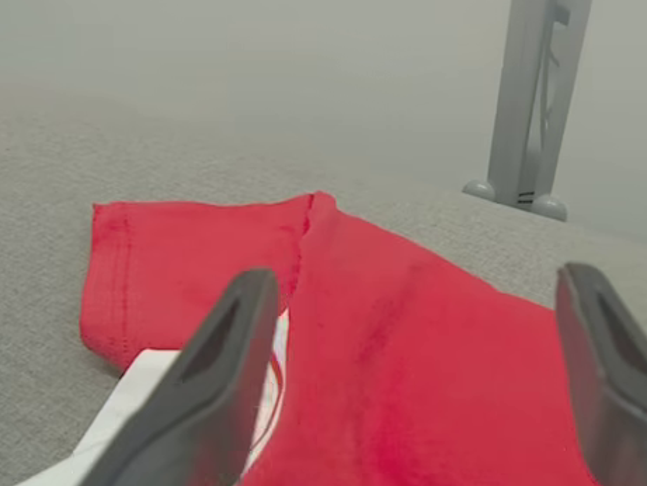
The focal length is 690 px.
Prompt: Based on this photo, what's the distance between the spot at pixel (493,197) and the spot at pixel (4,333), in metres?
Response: Around 0.56 metres.

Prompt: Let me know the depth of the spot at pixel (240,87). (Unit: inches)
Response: Around 35 inches.

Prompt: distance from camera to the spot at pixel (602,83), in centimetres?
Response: 64 centimetres or so.

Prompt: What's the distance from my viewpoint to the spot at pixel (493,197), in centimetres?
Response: Depth: 76 centimetres.

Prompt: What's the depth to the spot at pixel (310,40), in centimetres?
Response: Its depth is about 80 centimetres.

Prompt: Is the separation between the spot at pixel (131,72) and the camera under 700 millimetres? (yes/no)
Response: no

